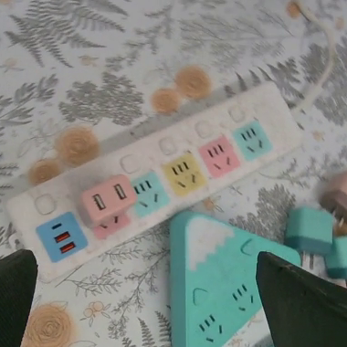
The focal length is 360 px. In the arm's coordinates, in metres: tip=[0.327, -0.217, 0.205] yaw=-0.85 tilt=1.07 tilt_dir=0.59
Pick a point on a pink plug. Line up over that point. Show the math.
Pink plug: at (107, 200)
Where the gripper would land: (98, 270)
Gap right in the image ≈ -0.002 m
Gap up in the image ≈ 0.049 m
Image right, in the arm's axes = (cos(yaw), sin(yaw)) = (cos(-0.85), sin(-0.85)) = (0.660, -0.751)
Image up, in the arm's axes = (-sin(yaw), cos(yaw)) = (0.751, 0.660)
Move = gap right × image right + gap up × image up = -0.002 × (0.660, -0.751) + 0.049 × (0.751, 0.660) = (0.035, 0.034) m
Goal = tip + move = (0.327, -0.217) + (0.035, 0.034) = (0.362, -0.183) m
Length of the move = √(0.035² + 0.034²) = 0.049 m
Already lined up (within 0.02 m)? 0.049 ≥ 0.02, so no
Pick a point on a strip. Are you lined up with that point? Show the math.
Strip: at (254, 117)
Where the gripper would land: (98, 270)
Gap right in the image ≈ 0.152 m
Gap up in the image ≈ 0.155 m
Image right, in the arm's axes = (cos(yaw), sin(yaw)) = (cos(-0.85), sin(-0.85)) = (0.660, -0.751)
Image up, in the arm's axes = (-sin(yaw), cos(yaw)) = (0.751, 0.660)
Move = gap right × image right + gap up × image up = 0.152 × (0.660, -0.751) + 0.155 × (0.751, 0.660) = (0.217, -0.012) m
Goal = tip + move = (0.327, -0.217) + (0.217, -0.012) = (0.544, -0.229) m
Length of the move = √(0.217² + (-0.012)²) = 0.217 m
Lined up (within 0.02 m)? 0.217 ≥ 0.02, so no
